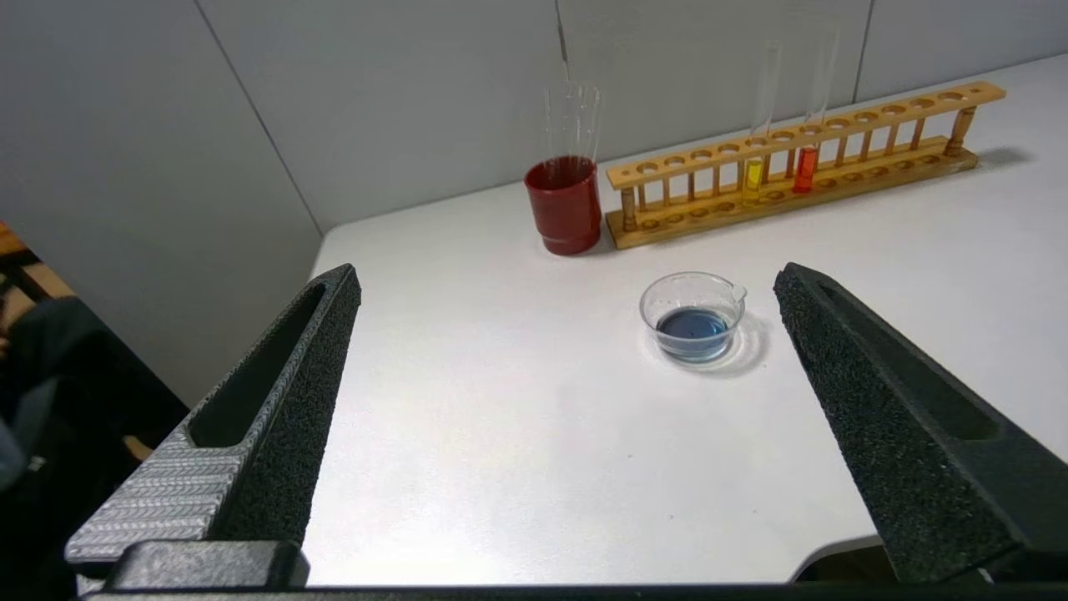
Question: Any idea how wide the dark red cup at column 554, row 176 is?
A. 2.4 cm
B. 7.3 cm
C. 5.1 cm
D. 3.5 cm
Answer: B

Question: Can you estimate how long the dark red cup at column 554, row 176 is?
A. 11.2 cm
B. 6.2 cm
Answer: A

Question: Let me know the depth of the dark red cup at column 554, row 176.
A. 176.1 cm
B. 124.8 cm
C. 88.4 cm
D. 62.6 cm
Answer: D

